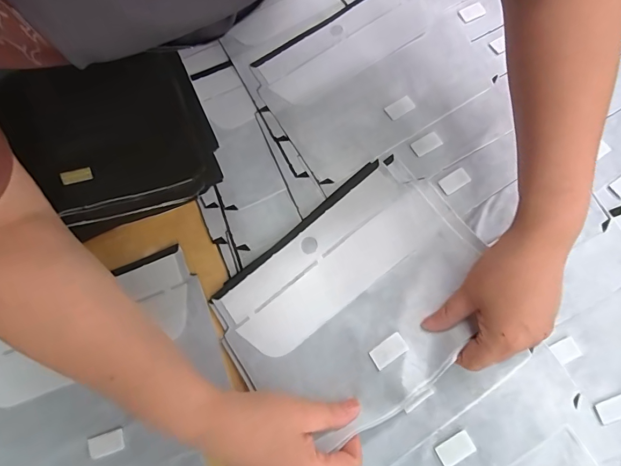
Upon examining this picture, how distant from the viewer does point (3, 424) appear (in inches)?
16.39

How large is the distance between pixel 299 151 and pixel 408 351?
242 millimetres

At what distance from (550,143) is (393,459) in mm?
309

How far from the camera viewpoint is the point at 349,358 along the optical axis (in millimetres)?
372

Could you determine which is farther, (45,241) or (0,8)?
(45,241)

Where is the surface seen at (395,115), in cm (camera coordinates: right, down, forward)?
(9.9, -13.7, 43.1)

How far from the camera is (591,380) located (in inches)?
14.46

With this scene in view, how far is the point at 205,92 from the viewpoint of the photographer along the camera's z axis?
48.5 centimetres

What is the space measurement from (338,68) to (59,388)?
0.466 metres

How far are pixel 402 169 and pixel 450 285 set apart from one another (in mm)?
132

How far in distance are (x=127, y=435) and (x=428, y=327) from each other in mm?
311

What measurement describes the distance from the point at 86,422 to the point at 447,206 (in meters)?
0.427

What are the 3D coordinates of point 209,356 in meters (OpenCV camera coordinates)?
(-0.104, 0.125, 0.418)

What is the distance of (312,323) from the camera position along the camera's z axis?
1.296 ft

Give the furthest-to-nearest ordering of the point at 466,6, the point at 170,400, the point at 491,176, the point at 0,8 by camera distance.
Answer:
the point at 466,6, the point at 491,176, the point at 170,400, the point at 0,8

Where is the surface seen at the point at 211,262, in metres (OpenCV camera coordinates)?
(-0.111, 0.031, 0.442)

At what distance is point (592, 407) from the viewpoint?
36.5cm

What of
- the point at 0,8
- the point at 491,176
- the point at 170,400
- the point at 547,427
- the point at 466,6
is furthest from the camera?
the point at 466,6

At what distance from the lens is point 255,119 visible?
46.8 cm

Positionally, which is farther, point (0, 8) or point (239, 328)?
point (239, 328)

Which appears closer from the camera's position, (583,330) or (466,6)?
(583,330)

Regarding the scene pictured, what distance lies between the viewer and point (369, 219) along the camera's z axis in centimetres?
40.9

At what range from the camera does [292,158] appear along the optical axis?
442 millimetres
